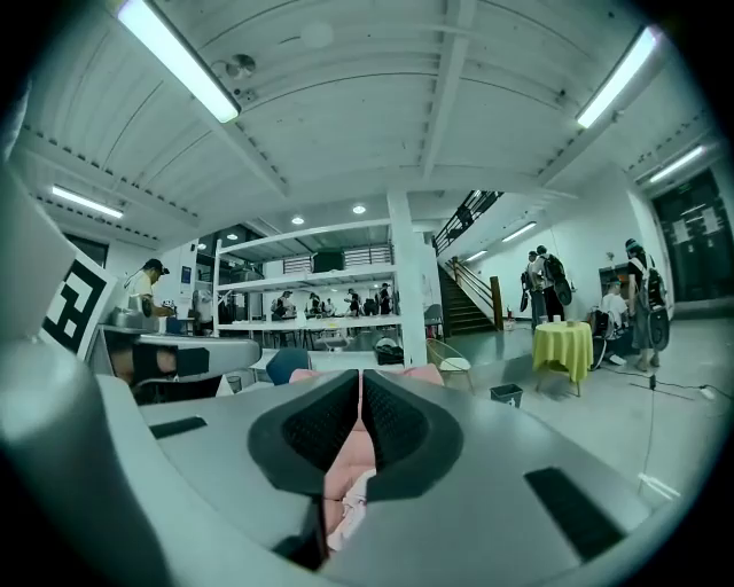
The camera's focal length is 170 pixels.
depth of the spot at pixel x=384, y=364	131.6 centimeters
